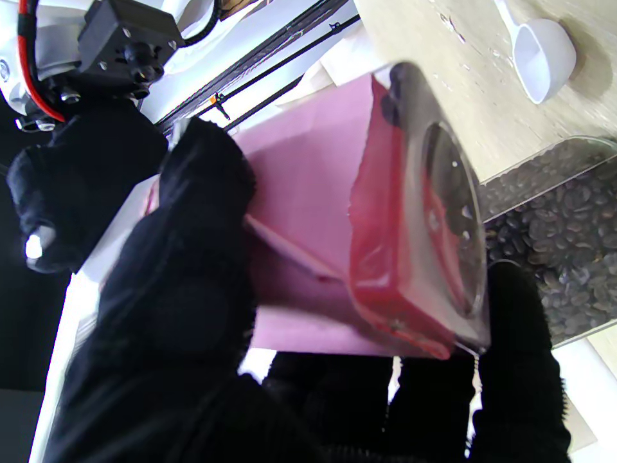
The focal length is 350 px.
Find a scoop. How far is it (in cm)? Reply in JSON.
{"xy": [544, 50], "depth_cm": 20.5}
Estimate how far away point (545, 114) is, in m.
0.280
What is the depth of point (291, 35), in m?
2.761
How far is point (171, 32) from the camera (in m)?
0.185
